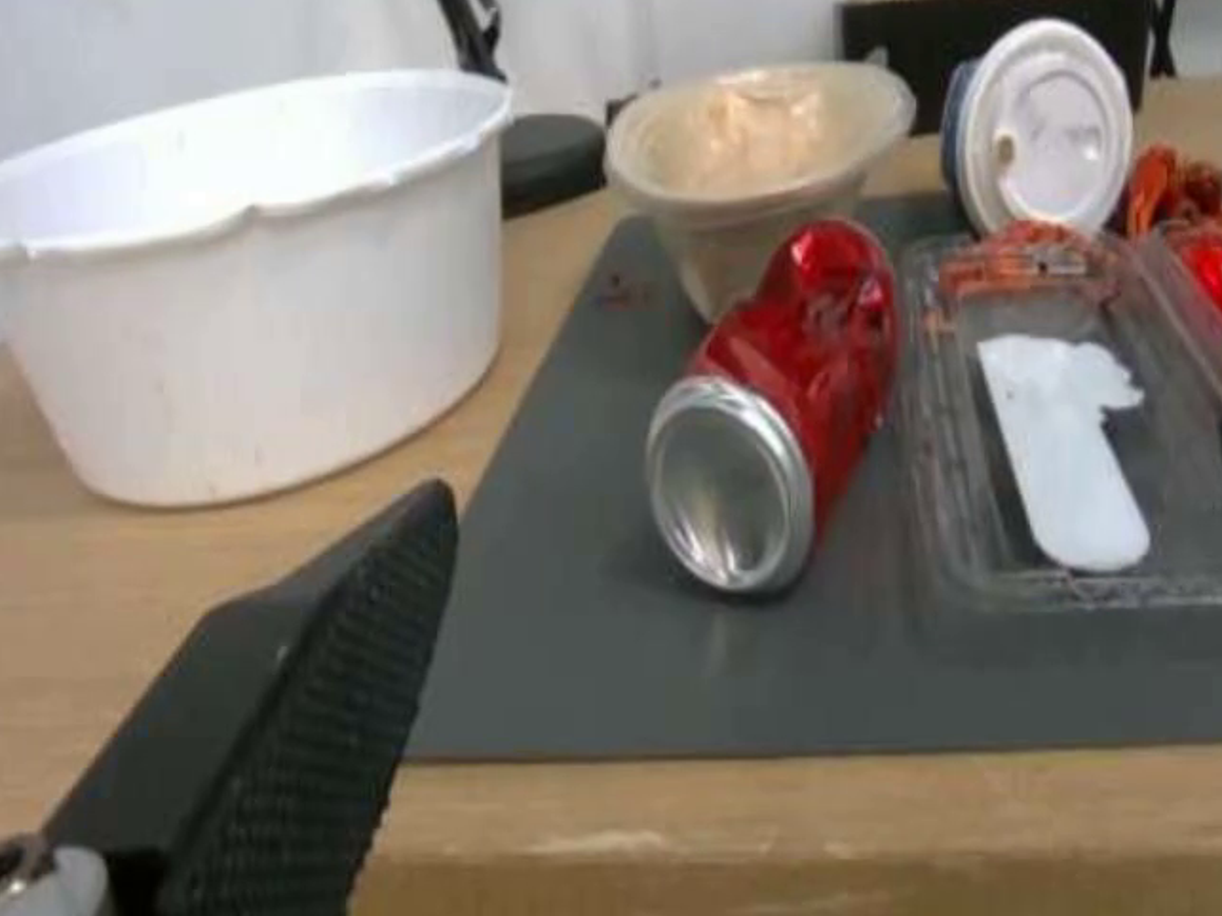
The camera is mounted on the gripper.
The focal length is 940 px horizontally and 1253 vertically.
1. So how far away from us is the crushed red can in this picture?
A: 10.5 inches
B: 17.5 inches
A
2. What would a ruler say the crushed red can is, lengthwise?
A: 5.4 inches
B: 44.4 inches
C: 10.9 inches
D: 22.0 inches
A
